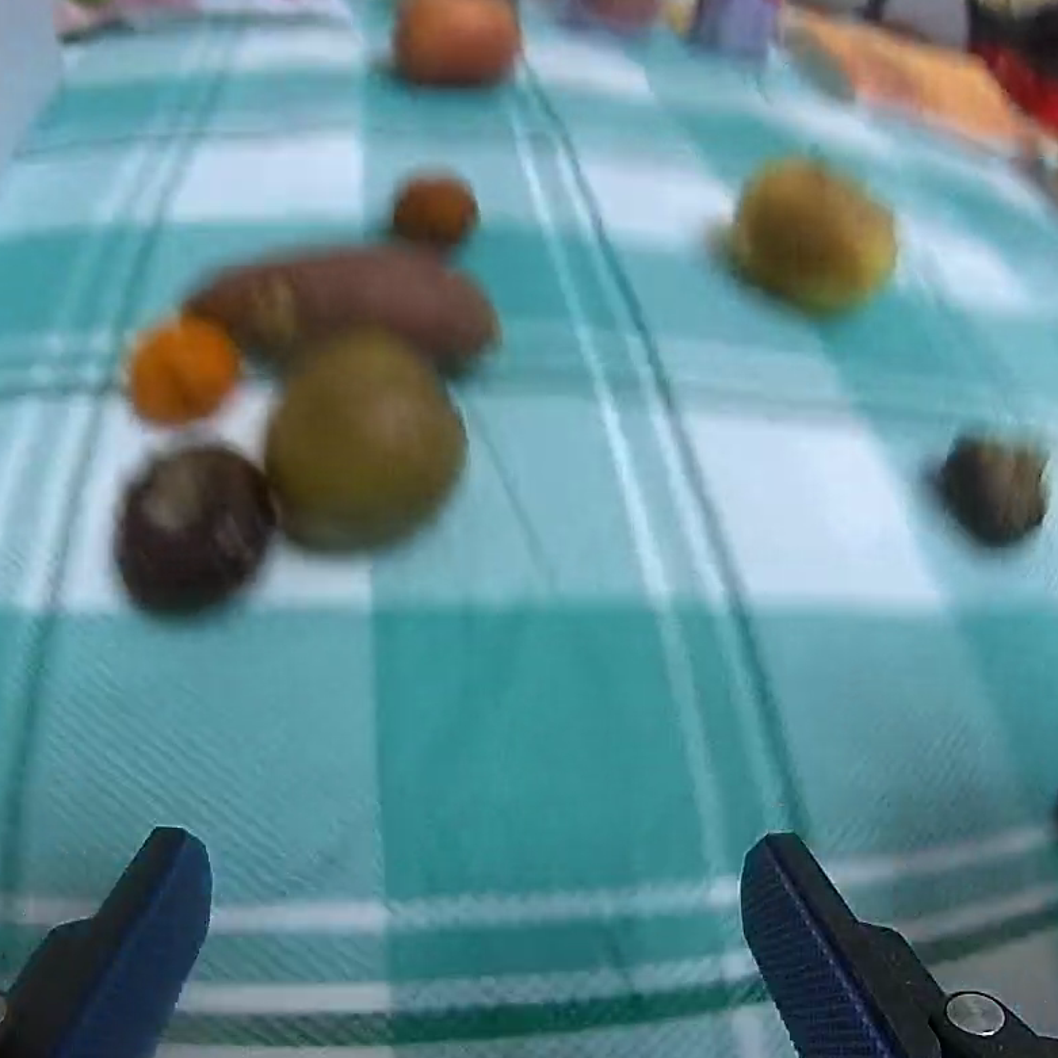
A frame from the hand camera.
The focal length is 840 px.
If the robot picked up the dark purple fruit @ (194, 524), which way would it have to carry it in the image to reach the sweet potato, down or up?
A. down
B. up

B

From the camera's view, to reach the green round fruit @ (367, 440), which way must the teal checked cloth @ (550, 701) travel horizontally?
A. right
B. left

B

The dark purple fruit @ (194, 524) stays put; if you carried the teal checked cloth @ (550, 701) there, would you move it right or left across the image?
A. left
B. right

A

